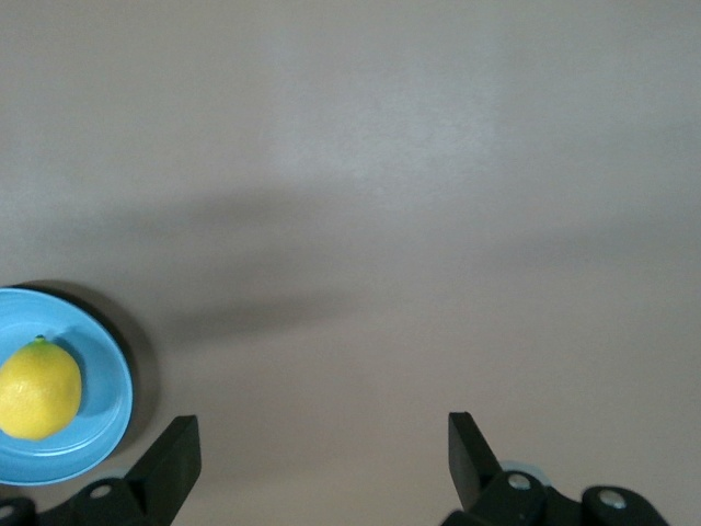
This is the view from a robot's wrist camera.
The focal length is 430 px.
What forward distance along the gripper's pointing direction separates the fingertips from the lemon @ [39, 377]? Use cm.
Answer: Close to 19.6 cm.
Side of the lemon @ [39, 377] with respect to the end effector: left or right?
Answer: Left for the lemon @ [39, 377].
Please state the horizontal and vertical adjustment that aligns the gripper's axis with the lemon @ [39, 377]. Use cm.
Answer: It's 25.8 cm left and 6.1 cm down.
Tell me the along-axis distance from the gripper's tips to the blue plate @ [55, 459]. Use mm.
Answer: 245 mm more.
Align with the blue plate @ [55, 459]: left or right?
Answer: Left for the blue plate @ [55, 459].
